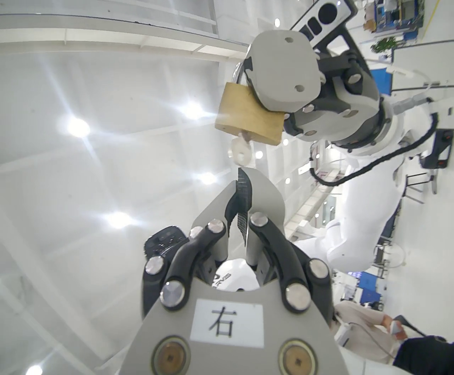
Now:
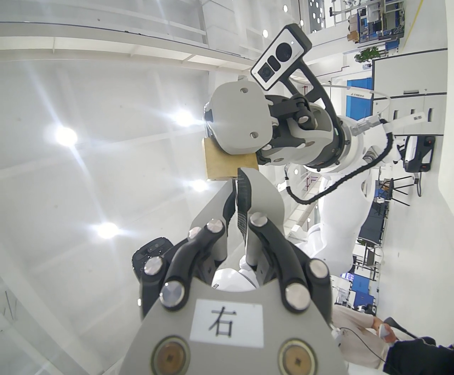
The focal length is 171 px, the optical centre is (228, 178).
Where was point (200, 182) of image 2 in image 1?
[209, 175]
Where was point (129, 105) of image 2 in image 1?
[139, 97]
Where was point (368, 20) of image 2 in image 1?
[386, 8]
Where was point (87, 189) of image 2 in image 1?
[99, 180]
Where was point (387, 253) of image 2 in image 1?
[397, 251]
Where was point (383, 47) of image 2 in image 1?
[401, 38]
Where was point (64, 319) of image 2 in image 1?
[76, 306]
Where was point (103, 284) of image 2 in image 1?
[114, 272]
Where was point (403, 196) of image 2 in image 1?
[417, 193]
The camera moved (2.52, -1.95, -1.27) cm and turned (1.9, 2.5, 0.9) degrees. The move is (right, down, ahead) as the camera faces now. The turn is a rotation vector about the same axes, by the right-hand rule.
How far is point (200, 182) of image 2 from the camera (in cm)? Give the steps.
Match in image 1: (209, 175)
Lens distortion: small
Without the rotation = (209, 175) rotated by (-1.9, -2.5, -0.9) degrees = (201, 181)
Parallax in x = 201 - 200 = 1 px, too small to triangulate
Depth ≈ 358.0 cm
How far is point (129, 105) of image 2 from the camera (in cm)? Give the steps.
Match in image 1: (139, 97)
Lens distortion: too large to triangulate
Depth ≈ 253.1 cm
